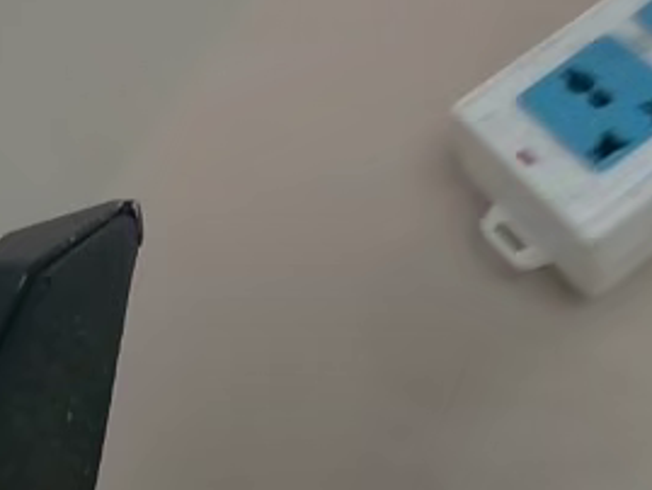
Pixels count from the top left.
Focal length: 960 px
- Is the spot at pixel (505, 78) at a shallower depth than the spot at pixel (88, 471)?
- no
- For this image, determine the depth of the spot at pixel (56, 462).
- 7.9 cm
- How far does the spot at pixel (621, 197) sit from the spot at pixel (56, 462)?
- 18.9 cm
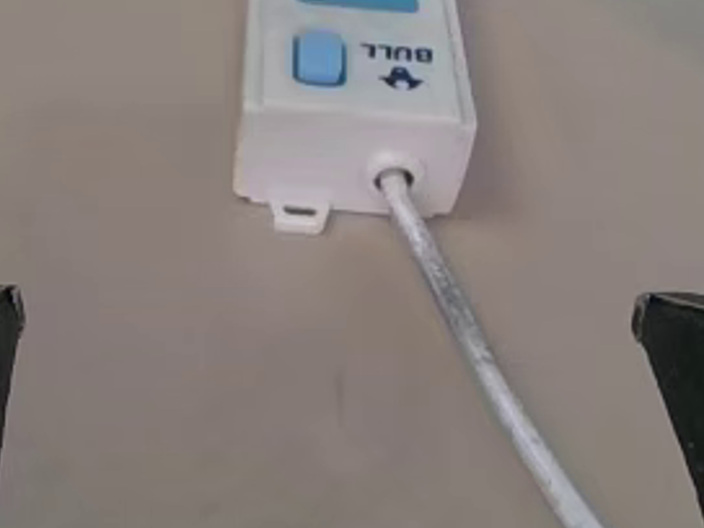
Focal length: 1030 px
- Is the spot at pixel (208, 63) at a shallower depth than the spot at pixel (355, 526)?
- no
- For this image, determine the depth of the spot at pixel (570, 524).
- 23.5 cm
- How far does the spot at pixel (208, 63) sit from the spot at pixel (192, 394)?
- 12.5 cm
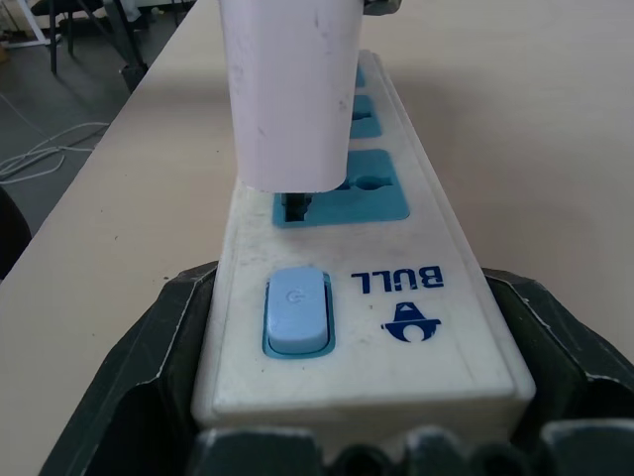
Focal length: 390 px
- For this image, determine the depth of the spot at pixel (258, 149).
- 7.3 cm
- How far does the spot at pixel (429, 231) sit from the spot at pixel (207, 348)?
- 5.1 cm
